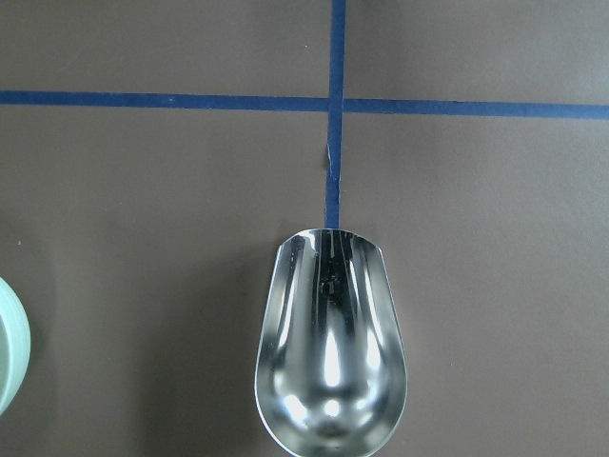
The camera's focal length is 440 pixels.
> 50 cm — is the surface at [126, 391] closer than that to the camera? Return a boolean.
true
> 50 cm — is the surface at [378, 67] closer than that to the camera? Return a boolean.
true
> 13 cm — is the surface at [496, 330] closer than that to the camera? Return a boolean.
false
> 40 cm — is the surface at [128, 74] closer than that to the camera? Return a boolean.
true
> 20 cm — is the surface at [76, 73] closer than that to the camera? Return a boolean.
false
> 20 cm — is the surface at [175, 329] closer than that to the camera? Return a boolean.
false
